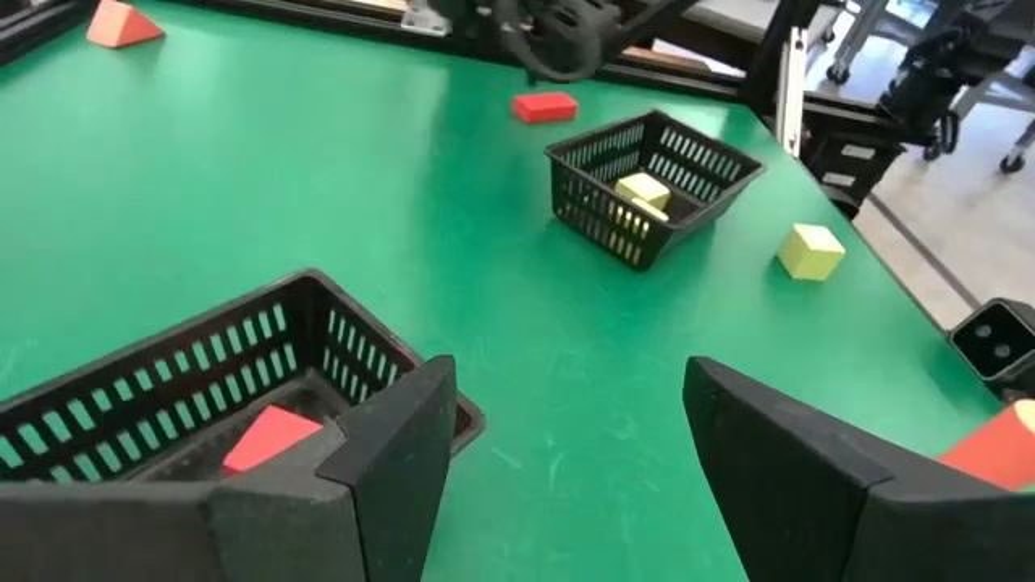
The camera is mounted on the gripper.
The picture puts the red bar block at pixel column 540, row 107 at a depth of 51.4 centimeters.
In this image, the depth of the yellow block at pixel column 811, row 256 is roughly 39.0 centimeters.
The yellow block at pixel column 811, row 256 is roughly 4.0 centimeters across.
